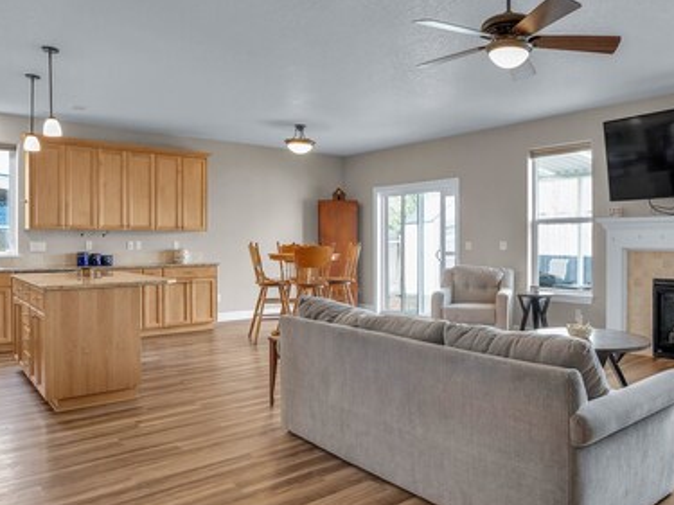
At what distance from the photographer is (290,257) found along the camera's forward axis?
266 inches

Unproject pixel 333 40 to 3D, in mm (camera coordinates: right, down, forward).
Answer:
(-10, -1564, 4127)

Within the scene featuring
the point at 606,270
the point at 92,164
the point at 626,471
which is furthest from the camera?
the point at 92,164

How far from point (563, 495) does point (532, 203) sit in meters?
5.16

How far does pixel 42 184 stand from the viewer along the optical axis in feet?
22.9

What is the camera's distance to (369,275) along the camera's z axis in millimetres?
9293

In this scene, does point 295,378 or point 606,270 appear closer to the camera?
point 295,378

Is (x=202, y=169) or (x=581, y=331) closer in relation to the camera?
(x=581, y=331)

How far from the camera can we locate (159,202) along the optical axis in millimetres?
7717

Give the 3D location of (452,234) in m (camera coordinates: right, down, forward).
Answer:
(1.67, -0.26, 7.90)

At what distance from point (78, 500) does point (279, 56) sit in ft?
10.8

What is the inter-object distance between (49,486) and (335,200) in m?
6.67

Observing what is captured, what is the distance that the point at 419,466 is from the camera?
2601 mm

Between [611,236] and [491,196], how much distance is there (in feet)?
6.03

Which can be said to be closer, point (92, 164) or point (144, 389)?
point (144, 389)

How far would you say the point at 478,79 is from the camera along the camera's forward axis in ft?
16.1

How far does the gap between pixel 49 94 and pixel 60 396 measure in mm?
3203

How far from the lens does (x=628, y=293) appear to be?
5.55m

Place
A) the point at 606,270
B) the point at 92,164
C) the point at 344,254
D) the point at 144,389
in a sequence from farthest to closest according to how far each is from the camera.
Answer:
the point at 344,254
the point at 92,164
the point at 606,270
the point at 144,389

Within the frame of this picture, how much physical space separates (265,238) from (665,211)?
19.0 ft

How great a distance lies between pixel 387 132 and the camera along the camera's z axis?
752 cm

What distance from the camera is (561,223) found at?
251 inches

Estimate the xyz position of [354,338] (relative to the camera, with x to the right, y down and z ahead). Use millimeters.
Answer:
(108, 443, 2939)
